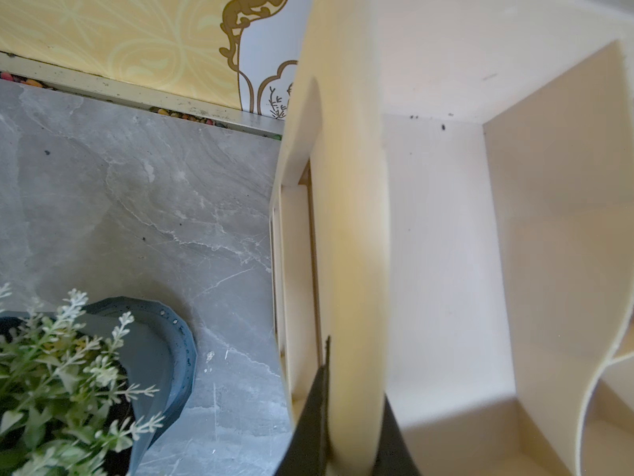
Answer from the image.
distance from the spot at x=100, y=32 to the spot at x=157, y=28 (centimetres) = 6.2
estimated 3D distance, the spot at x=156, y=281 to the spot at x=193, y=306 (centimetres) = 4.5
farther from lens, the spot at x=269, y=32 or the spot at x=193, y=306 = spot at x=193, y=306
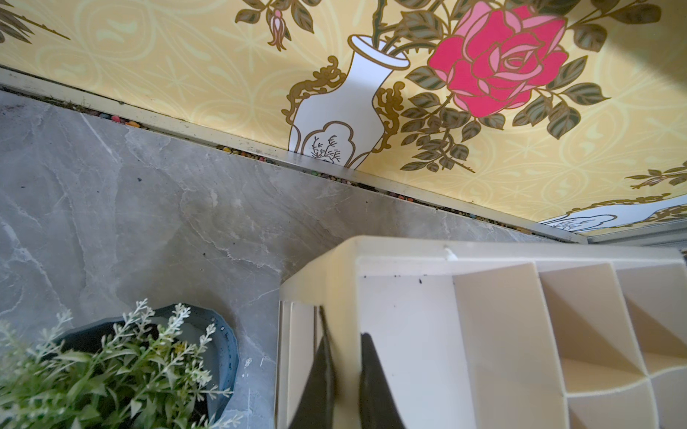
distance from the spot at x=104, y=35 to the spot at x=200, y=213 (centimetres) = 20.1
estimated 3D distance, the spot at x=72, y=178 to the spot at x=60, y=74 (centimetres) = 13.9
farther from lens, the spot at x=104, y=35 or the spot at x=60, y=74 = spot at x=60, y=74
